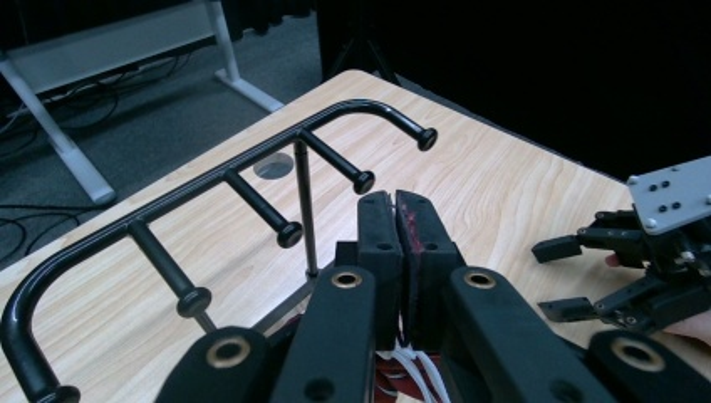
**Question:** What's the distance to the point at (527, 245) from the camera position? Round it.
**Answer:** 0.4 m or so.

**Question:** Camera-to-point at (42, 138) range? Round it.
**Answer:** Approximately 1.4 m.

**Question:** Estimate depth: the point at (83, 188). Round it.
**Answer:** About 1.3 m from the camera.

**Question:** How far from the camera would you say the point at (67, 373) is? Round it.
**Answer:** I'd say 0.3 m.

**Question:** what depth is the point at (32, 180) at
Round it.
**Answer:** It's roughly 1.3 m from the lens.

